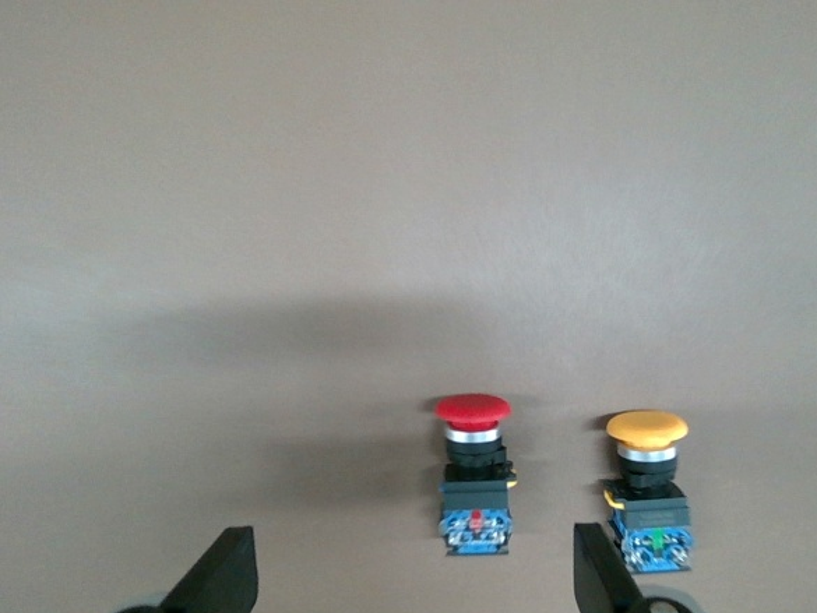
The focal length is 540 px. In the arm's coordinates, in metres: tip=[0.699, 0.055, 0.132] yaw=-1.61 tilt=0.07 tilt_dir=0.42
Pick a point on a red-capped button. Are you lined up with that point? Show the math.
Red-capped button: at (469, 412)
Spot straight below the gripper: (436, 434)
Offset right in the image ~ 0.018 m
Offset up in the image ~ 0.018 m
Image right, in the arm's axes = (cos(yaw), sin(yaw)) = (cos(-1.61), sin(-1.61)) = (-0.039, -0.999)
Image up, in the arm's axes = (-sin(yaw), cos(yaw)) = (0.999, -0.039)
Move = offset right * image right + offset up * image up = 0.018 * (-0.039, -0.999) + 0.018 * (0.999, -0.039) = (0.017, -0.019) m
Target = tip + move = (0.699, 0.055) + (0.017, -0.019) = (0.716, 0.036) m
Length of the move = sqrt(0.017**2 + (-0.019)**2) = 0.025 m
Lined up (within 0.02 m)? 0.025 >= 0.02, so no
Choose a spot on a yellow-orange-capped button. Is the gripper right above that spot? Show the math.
Yellow-orange-capped button: at (644, 429)
Spot straight below the gripper: (436, 434)
Offset right in the image ~ 0.105 m
Offset up in the image ~ 0.008 m
Image right, in the arm's axes = (cos(yaw), sin(yaw)) = (cos(-1.61), sin(-1.61)) = (-0.039, -0.999)
Image up, in the arm's axes = (-sin(yaw), cos(yaw)) = (0.999, -0.039)
Move = offset right * image right + offset up * image up = 0.105 * (-0.039, -0.999) + 0.008 * (0.999, -0.039) = (0.004, -0.105) m
Target = tip + move = (0.699, 0.055) + (0.004, -0.105) = (0.703, -0.050) m
Length of the move = sqrt(0.004**2 + (-0.105)**2) = 0.105 m
Lined up (within 0.02 m)? 0.105 >= 0.02, so no
